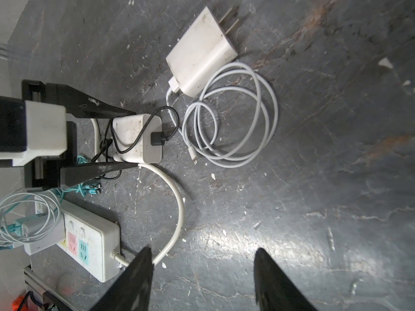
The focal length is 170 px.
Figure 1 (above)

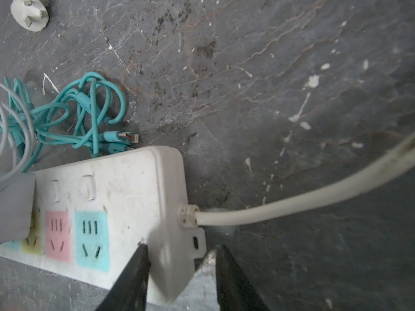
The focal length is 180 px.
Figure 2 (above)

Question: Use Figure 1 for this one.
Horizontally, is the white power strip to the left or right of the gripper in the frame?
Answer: left

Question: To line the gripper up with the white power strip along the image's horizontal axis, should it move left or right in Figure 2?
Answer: left

